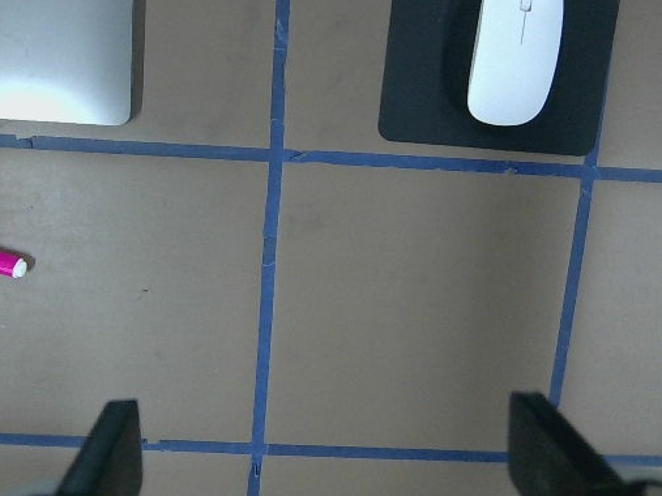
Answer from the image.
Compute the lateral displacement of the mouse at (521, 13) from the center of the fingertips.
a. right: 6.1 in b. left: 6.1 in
a
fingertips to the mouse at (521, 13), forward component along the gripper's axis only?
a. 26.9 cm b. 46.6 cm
a
